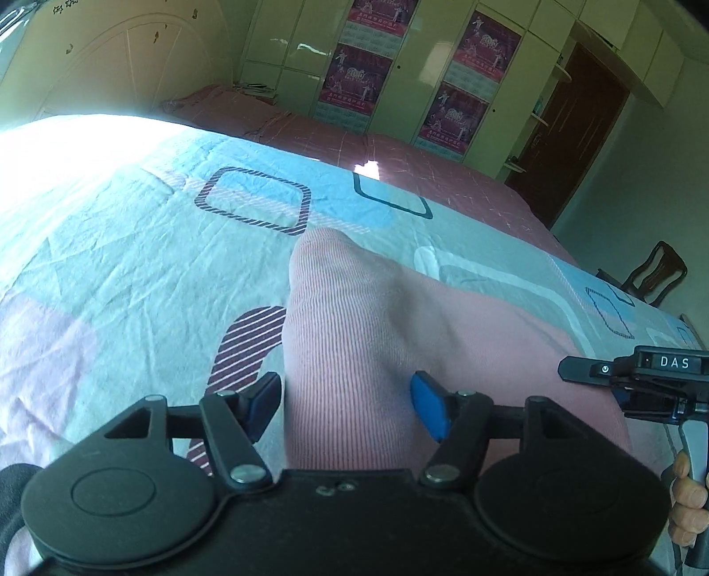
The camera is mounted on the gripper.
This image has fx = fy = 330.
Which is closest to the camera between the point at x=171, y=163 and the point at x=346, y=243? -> The point at x=346, y=243 is in front.
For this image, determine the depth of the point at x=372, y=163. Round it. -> That's 4ft.
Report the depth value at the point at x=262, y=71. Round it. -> 6ft, roughly.
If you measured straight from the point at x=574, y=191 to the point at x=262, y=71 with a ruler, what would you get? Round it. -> roughly 11ft
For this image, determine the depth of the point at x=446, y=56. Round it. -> That's 6ft.
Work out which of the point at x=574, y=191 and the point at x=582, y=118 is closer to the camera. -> The point at x=582, y=118 is nearer.
